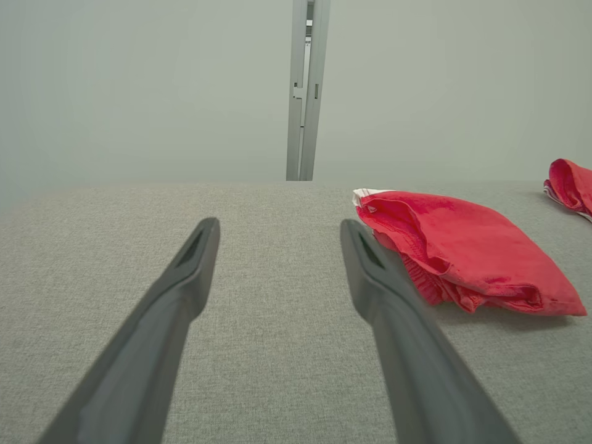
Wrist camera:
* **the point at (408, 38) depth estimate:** 28.3 inches
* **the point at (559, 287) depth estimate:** 10.5 inches
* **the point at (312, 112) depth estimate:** 30.3 inches
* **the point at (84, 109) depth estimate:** 26.6 inches
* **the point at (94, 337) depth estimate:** 9.0 inches
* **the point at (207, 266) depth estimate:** 3.4 inches
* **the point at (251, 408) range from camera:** 8.0 inches
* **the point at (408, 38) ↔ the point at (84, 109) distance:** 31.7 inches
